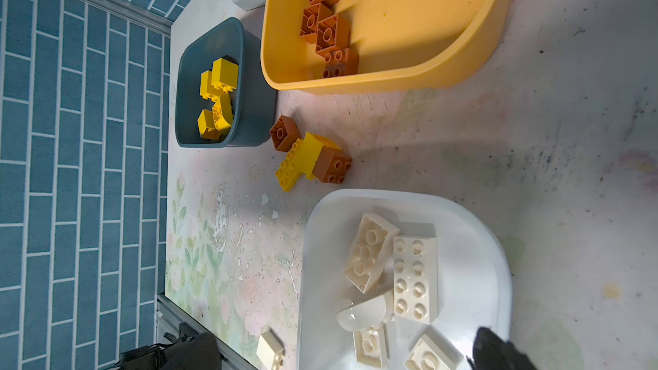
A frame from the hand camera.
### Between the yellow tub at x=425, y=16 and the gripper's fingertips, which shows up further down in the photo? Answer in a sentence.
In the photo, the gripper's fingertips appear further down.

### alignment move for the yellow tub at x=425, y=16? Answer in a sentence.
Before approaching the yellow tub at x=425, y=16, the arm must first move 3.2 inches to the right and 4.6 inches up.

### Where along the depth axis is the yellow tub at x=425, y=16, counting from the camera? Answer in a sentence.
Relative to the camera, the yellow tub at x=425, y=16 sits at a depth of 9.3 inches.

